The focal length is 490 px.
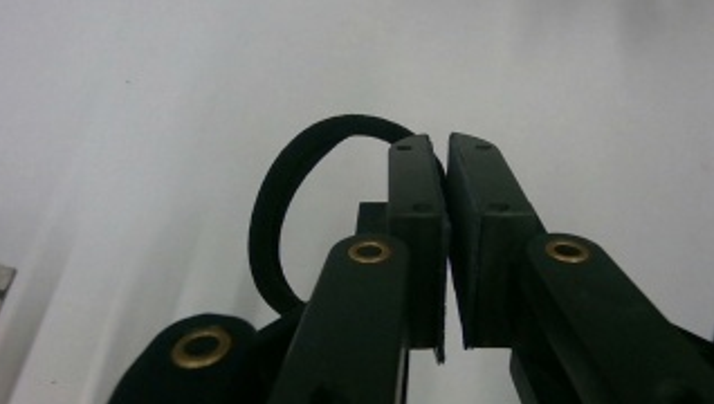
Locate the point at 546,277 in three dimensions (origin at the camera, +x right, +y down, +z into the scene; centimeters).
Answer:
(2.7, 1.1, 6.7)

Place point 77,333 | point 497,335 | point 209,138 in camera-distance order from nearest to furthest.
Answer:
point 497,335 < point 77,333 < point 209,138

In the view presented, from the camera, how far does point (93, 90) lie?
0.645 feet

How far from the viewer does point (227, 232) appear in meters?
0.168

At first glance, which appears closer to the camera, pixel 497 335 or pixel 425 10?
pixel 497 335

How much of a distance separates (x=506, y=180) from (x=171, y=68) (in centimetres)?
15.5

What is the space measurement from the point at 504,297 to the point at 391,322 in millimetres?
29

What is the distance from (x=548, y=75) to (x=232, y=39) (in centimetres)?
12.5

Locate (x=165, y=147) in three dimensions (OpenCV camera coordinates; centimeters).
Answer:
(-6.9, -2.0, 18.4)

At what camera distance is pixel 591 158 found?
0.536ft

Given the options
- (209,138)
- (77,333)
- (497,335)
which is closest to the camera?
(497,335)

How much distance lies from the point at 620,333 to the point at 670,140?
0.452 ft

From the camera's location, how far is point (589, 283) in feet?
0.214

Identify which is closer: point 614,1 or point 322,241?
point 322,241

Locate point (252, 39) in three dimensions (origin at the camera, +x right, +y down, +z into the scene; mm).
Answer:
(-41, -65, 198)

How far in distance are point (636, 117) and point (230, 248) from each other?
0.492ft

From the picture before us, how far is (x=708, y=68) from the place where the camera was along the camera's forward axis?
17.1cm

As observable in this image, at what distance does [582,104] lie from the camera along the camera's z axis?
0.171 meters

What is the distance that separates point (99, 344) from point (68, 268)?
2.9 cm

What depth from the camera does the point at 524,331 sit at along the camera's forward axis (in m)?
0.077

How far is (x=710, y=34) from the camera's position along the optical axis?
0.176 meters

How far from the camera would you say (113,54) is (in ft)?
0.664

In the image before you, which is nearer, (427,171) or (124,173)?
(427,171)
